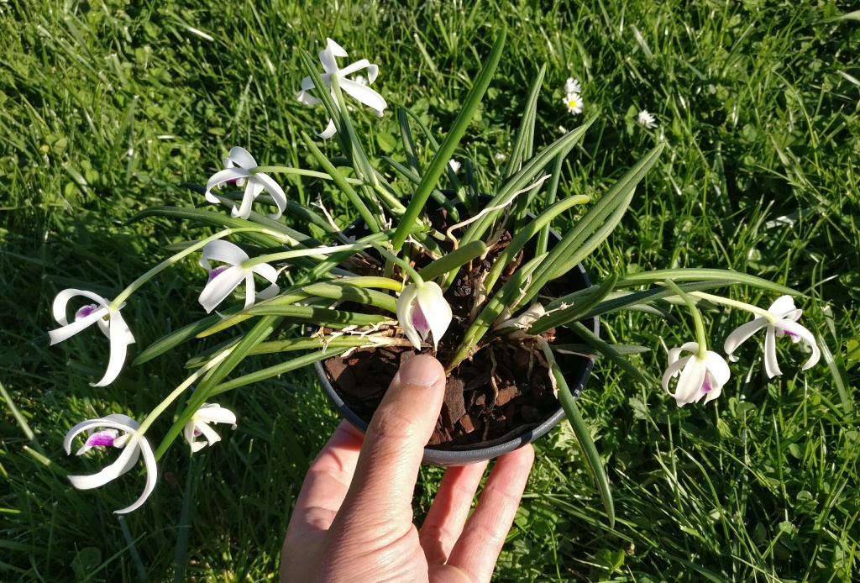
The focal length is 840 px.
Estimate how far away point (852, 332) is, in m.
0.493
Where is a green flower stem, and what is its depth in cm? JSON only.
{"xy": [183, 254], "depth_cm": 31.3}
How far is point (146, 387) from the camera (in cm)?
50.7
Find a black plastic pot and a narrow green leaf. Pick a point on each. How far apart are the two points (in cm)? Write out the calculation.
Black plastic pot: at (502, 447), depth ~ 36.0 cm
Narrow green leaf: at (450, 143), depth ~ 31.6 cm
Difference across the image ~ 12.4 cm
Depth difference = 36.0 - 31.6 = 4.4 cm
Distance = sqrt(difference across the image**2 + depth difference**2) = sqrt(12.4**2 + 4.4**2) = 13.2 cm
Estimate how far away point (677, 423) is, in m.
0.483
